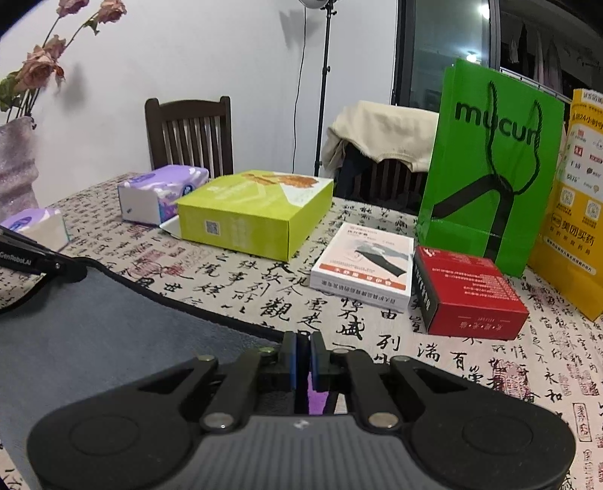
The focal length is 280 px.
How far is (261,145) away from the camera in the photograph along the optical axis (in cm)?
133.2

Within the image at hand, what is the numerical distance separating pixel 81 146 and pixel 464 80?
33.43 inches

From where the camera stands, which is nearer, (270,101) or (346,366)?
(346,366)

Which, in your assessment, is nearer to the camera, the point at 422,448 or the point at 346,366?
the point at 422,448

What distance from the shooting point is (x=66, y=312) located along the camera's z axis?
0.186 meters

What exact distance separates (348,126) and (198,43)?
697 millimetres

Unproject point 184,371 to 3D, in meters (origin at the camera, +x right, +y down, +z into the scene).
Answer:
(-0.036, 0.031, 0.077)

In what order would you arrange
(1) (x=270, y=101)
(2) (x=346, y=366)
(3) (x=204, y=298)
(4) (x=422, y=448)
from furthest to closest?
(1) (x=270, y=101) → (3) (x=204, y=298) → (2) (x=346, y=366) → (4) (x=422, y=448)

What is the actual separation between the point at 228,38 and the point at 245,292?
3.911 feet

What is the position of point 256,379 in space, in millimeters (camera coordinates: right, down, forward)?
(-14, 32, 78)

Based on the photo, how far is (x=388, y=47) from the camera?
1.232 meters

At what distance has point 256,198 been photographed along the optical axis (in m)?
0.329

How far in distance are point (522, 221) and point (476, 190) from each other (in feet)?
0.268

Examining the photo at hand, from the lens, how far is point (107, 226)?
37.2cm

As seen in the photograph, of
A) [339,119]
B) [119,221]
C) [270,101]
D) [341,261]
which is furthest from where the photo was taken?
[270,101]

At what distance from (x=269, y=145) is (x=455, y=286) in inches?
54.69

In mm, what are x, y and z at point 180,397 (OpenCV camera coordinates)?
(-31, 32, 61)

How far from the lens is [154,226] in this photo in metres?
0.374

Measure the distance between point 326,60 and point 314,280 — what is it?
1.502 meters

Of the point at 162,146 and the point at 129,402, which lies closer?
the point at 129,402

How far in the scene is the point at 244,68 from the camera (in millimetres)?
1018

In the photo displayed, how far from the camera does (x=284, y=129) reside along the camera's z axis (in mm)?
1476

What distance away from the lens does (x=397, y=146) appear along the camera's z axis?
3.373 feet
